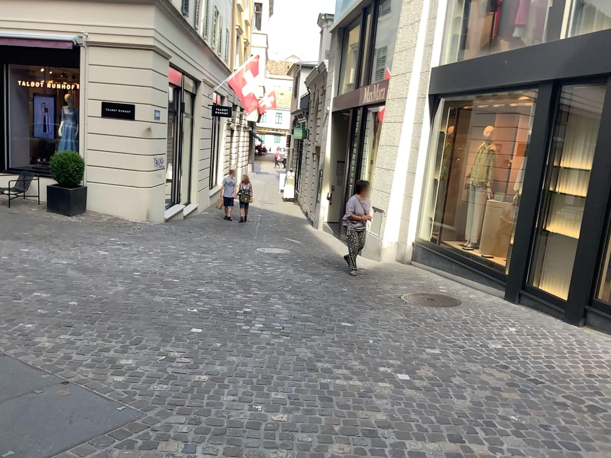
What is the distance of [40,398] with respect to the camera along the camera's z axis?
113 inches

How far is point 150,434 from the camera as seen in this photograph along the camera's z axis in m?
2.57

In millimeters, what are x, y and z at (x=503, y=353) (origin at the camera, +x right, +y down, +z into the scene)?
(1758, 1073, 4383)

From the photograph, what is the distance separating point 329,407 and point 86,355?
1.79 metres

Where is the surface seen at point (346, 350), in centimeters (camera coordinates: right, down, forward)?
(38, 100, 417)

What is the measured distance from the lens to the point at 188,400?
9.84 feet

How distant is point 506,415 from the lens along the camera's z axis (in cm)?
312

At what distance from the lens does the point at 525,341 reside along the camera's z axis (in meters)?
4.82

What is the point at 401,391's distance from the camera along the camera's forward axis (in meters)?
3.39

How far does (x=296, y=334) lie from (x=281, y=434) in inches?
73.2

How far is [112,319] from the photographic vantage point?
445 cm

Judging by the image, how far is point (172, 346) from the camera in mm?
3932

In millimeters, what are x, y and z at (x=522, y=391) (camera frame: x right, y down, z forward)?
(1552, 1132, 3537)

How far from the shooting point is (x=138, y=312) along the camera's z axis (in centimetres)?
472
